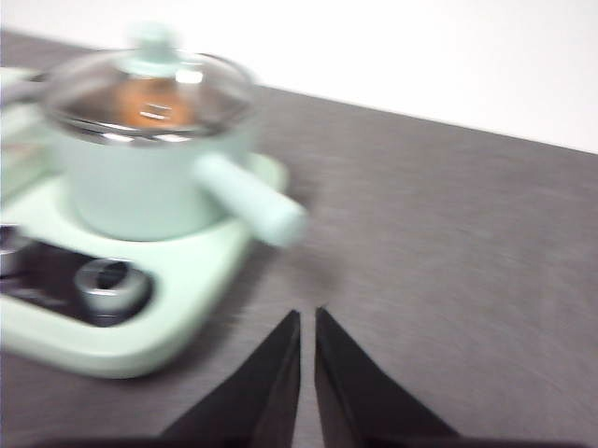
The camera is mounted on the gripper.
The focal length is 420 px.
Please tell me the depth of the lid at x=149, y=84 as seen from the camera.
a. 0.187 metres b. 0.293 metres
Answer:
b
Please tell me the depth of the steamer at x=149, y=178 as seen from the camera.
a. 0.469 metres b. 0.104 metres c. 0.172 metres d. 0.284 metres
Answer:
d
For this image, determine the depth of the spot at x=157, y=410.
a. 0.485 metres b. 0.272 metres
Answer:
b
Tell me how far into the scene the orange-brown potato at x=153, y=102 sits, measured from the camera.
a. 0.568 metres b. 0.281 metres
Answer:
b
